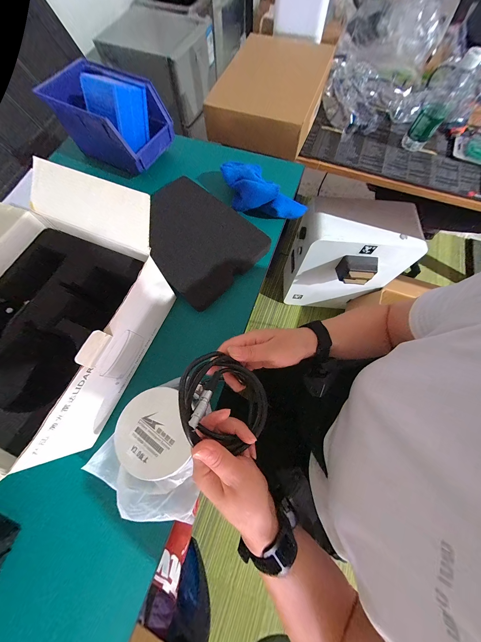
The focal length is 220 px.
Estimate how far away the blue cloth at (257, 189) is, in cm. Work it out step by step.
Opposite edges: (224, 163), (291, 219)
True span ≈ 18.5 cm
Span in pixels = √((291 − 224)² + (219 − 163)²) = 87 px
Depth = focal length × true span / span in pixels = 220 × 18.5 / 87 = 46.8 cm
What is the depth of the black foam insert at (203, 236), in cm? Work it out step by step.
Opposite edges: (151, 196), (234, 280)
True span ≈ 23.2 cm
Span in pixels = √((234 − 151)² + (280 − 196)²) = 118 px
Depth = focal length × true span / span in pixels = 220 × 23.2 / 118 = 43.3 cm
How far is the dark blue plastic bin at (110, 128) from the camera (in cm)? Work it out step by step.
Opposite edges: (72, 62), (154, 163)
True span ≈ 28.1 cm
Span in pixels = √((154 − 72)² + (163 − 62)²) = 130 px
Depth = focal length × true span / span in pixels = 220 × 28.1 / 130 = 47.6 cm
